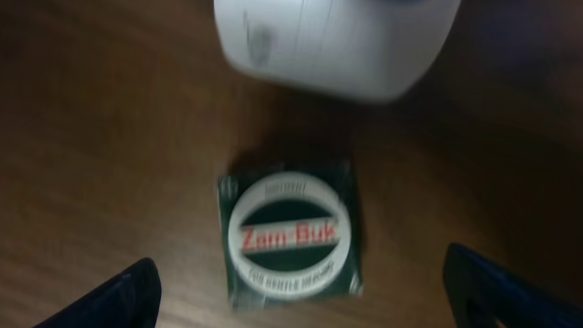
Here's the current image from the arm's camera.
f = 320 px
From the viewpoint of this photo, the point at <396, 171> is 6.9 in away.
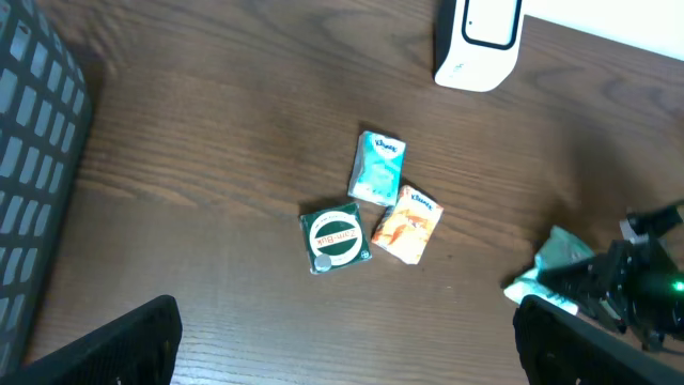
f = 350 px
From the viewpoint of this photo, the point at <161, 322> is 3.5 in away.
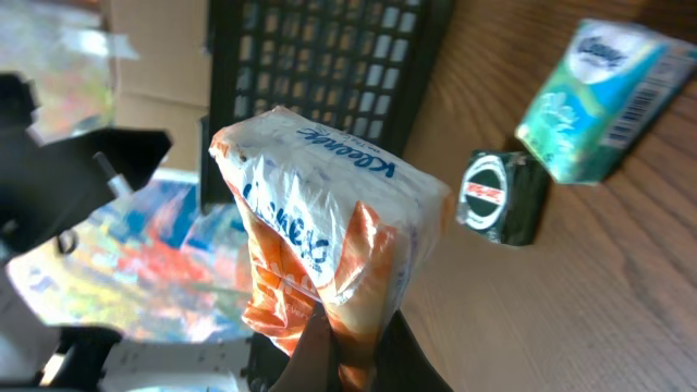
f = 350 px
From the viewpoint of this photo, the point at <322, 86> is 17.8 in away.
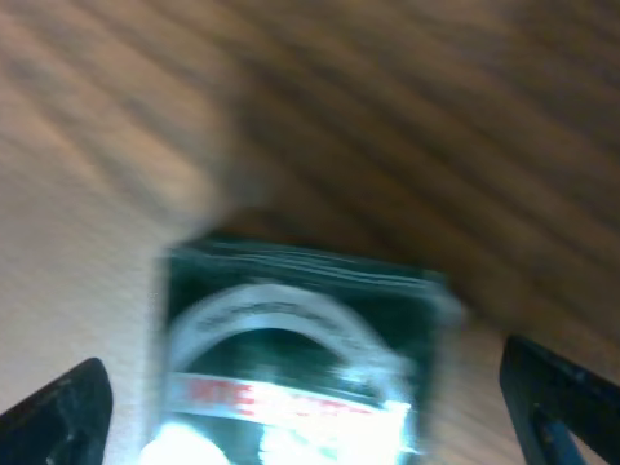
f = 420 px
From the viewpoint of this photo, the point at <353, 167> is 4.3 in away.
